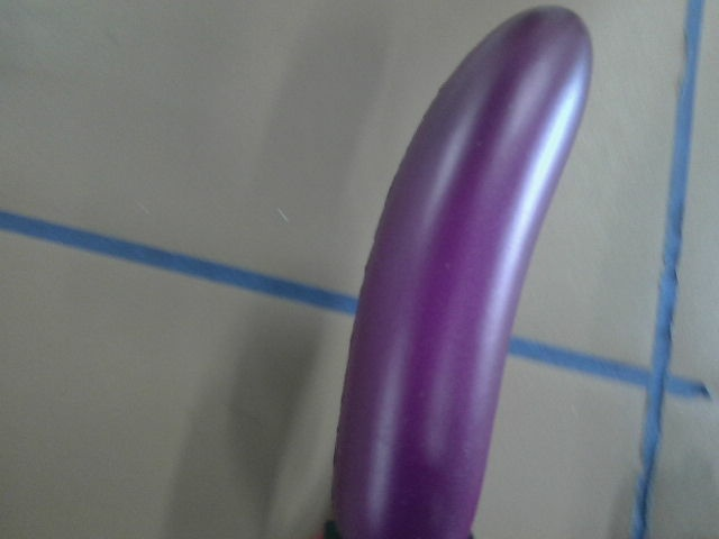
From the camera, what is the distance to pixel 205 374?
260 mm

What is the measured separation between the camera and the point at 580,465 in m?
0.258

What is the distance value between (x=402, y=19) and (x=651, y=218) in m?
0.173

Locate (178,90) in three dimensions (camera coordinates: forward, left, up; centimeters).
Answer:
(27.8, 9.7, 9.7)

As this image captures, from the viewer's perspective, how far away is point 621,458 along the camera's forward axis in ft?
0.860

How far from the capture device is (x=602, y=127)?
0.926 feet

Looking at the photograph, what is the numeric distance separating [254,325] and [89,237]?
0.097m

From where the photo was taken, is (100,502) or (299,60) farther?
(299,60)

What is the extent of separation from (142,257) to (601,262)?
23.7cm

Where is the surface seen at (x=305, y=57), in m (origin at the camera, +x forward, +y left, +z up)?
(0.283, 0.030, 0.116)

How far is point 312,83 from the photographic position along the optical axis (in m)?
0.281

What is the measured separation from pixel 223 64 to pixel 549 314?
0.713 ft

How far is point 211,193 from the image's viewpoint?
270 millimetres

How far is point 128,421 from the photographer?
0.258 m

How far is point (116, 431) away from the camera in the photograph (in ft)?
0.843

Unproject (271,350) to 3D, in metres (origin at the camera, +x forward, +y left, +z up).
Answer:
(0.262, 0.044, -0.039)

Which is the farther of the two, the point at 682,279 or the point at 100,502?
the point at 682,279

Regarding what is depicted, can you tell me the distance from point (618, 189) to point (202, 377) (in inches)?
9.32

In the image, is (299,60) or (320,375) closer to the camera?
(320,375)

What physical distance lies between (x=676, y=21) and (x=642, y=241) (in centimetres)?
13.7

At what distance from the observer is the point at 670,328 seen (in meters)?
0.273
